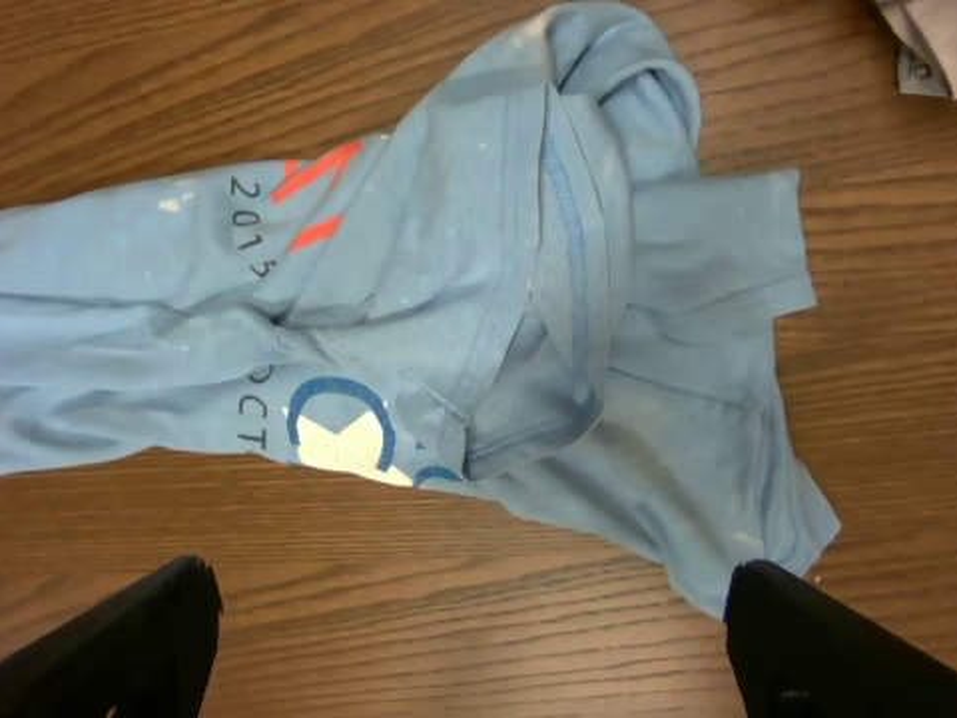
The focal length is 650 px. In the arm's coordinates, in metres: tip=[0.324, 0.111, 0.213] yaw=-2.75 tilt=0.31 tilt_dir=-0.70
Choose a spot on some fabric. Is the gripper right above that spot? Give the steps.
Fabric: pixel (451, 310)
Spot straight below the gripper: (539, 366)
Gap right in the image ≈ -0.039 m
Gap up in the image ≈ 0.026 m
Image right, in the arm's axes = (cos(yaw), sin(yaw)) = (cos(-2.75), sin(-2.75)) = (-0.924, -0.382)
Image up, in the arm's axes = (-sin(yaw), cos(yaw)) = (0.382, -0.924)
Move = gap right · image right + gap up · image up = -0.039 · (-0.924, -0.382) + 0.026 · (0.382, -0.924) = (0.046, -0.009) m
Target = tip + move = (0.324, 0.111) + (0.046, -0.009) = (0.370, 0.102) m
Length of the move = √(0.046² + (-0.009)²) = 0.047 m
Lined up (within 0.02 m)? 0.047 ≥ 0.02, so no
